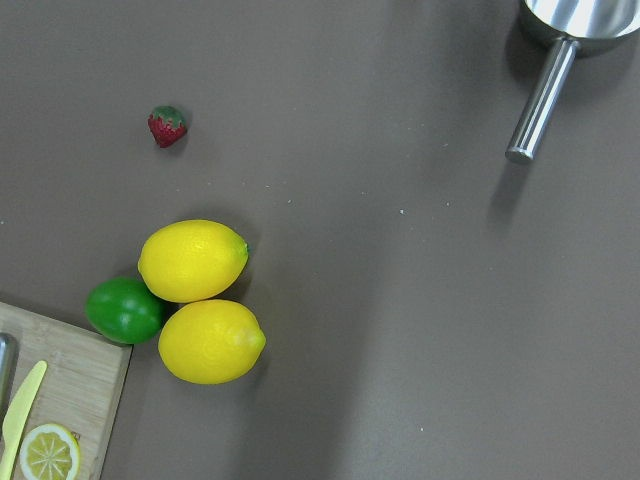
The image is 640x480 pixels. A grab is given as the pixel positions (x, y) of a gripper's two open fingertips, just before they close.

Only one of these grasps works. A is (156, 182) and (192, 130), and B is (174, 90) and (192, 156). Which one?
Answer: B

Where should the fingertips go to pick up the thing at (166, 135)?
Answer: [[155, 157], [188, 103]]

